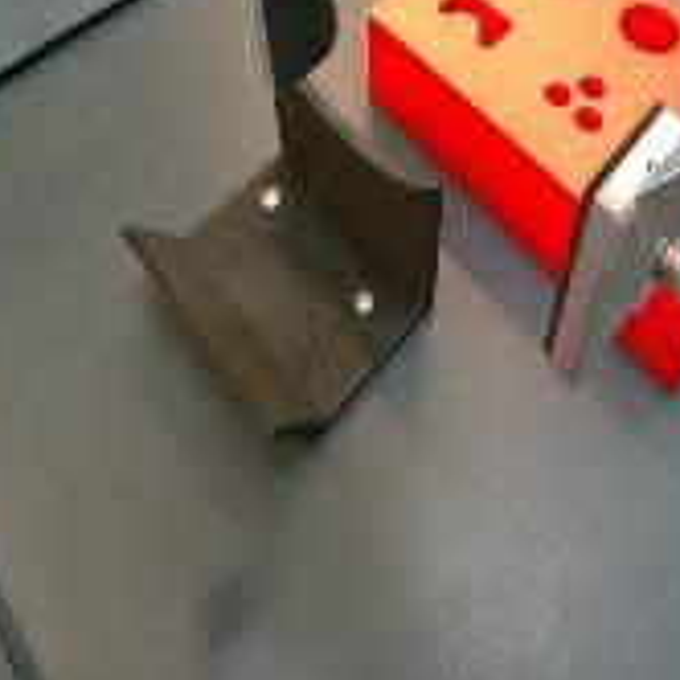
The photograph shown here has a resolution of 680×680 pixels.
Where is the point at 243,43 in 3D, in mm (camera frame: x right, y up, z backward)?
(-65, 153, -437)

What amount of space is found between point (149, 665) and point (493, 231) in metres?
0.238

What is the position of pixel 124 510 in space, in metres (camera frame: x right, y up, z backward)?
(-0.098, -0.059, -0.306)

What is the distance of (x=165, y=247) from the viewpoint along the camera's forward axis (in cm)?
33.6

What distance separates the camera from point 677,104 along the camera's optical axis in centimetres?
32.5

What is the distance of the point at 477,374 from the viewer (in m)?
0.323

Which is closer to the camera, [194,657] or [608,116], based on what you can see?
[194,657]

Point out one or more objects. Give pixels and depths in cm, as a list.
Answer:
- fixture (296,292): 34.1 cm
- red board (497,129): 32.6 cm

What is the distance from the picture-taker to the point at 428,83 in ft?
1.164

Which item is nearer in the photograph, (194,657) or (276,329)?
(194,657)

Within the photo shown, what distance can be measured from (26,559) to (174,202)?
0.163 metres

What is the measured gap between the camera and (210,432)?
319 millimetres

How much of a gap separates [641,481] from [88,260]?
30.4 cm

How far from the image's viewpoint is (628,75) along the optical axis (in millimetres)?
334

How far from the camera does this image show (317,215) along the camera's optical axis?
1.189 feet

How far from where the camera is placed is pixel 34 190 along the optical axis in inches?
15.43

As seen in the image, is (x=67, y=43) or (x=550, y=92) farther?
(x=67, y=43)

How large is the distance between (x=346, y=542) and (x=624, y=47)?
0.255 metres
